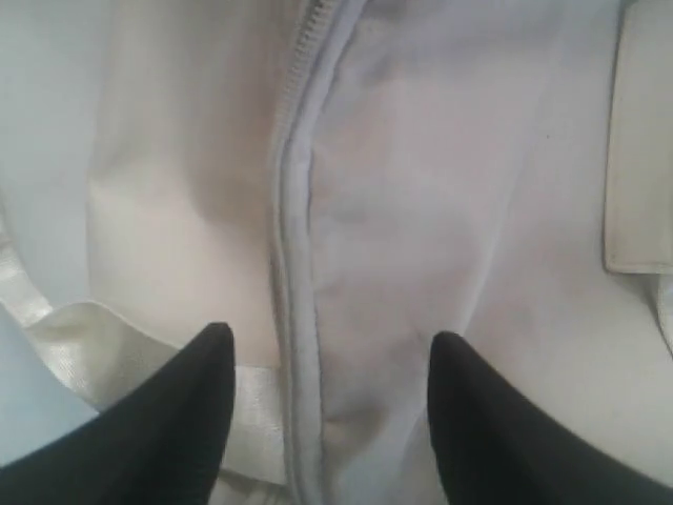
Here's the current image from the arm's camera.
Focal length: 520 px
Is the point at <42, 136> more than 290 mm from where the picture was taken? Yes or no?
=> no
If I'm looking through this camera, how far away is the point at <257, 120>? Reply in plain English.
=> 200 mm from the camera.
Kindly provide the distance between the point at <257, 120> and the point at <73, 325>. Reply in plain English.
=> Around 102 mm.
